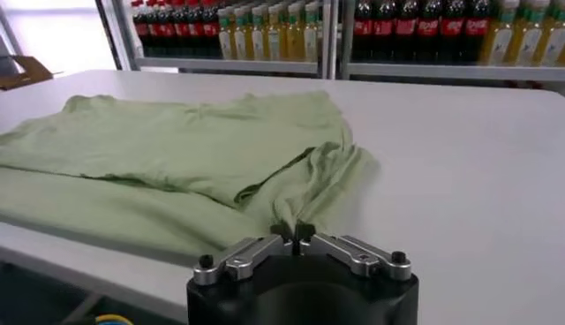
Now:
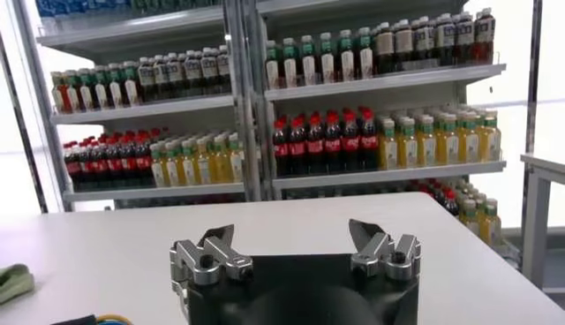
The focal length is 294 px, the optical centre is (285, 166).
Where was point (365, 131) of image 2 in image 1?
[475, 11]
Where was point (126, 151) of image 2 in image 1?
[193, 15]
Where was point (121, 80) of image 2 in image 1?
out of view
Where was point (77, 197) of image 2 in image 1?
[145, 62]
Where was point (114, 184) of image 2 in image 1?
[181, 51]
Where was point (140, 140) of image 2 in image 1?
[208, 4]
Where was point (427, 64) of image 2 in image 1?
out of view
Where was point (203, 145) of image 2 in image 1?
[275, 14]
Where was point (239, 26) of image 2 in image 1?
out of view
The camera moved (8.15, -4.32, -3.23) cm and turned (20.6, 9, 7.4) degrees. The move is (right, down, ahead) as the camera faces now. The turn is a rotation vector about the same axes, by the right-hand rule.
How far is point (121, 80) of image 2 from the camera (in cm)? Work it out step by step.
Match in image 1: out of view, so can't triangulate
Depth by eye ≈ 127.8 cm
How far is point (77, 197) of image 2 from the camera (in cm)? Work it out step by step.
Match in image 1: (145, 62)
Lens distortion: small
Corrected for the turn = (145, 62) rotated by (-20.6, -9, -7.4) degrees = (86, 190)
Shift in x = 86 - 77 = 9 px, too small to triangulate
Depth by eye ≈ 135.6 cm
